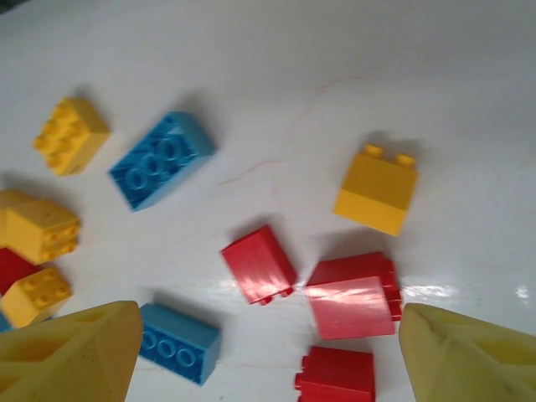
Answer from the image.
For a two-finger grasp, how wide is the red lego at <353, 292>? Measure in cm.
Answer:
From the image, the width of the red lego at <353, 292> is estimated at 4.6 cm.
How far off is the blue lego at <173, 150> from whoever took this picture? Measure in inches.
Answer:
The range from the camera to the blue lego at <173, 150> is 7.7 in.
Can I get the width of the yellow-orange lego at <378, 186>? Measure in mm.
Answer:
Edge to edge, the yellow-orange lego at <378, 186> spans 30 mm.
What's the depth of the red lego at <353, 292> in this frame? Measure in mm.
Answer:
The depth of the red lego at <353, 292> is 161 mm.
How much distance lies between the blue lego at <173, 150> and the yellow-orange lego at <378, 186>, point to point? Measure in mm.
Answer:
The estimated distance from the yellow-orange lego at <378, 186> to the blue lego at <173, 150> is 118 mm.
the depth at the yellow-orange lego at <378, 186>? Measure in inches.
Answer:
From the lens, the yellow-orange lego at <378, 186> is about 5.9 in away.
